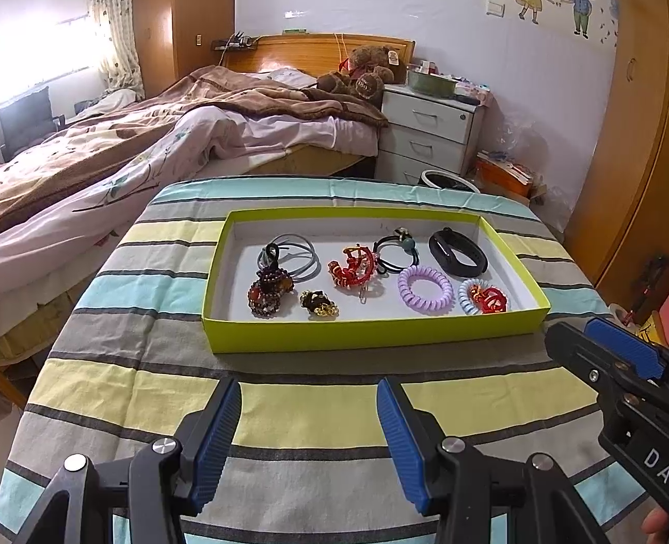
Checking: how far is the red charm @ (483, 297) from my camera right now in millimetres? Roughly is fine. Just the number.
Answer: 254
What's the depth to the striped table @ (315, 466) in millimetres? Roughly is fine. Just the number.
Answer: 154
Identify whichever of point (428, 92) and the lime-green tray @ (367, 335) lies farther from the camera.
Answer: point (428, 92)
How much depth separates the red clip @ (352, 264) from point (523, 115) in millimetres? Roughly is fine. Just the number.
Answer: 982
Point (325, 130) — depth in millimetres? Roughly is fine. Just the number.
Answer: 1036
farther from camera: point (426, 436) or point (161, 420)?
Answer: point (161, 420)
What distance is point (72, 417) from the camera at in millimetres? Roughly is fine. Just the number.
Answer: 141
